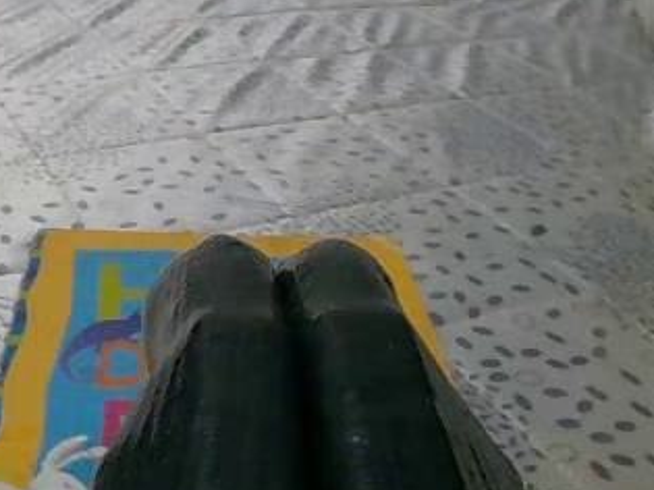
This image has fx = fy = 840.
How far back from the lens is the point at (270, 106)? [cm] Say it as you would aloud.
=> Fifty-five centimetres
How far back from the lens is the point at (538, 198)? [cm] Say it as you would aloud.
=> Forty-nine centimetres
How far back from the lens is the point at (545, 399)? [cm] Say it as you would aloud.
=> Thirty-five centimetres
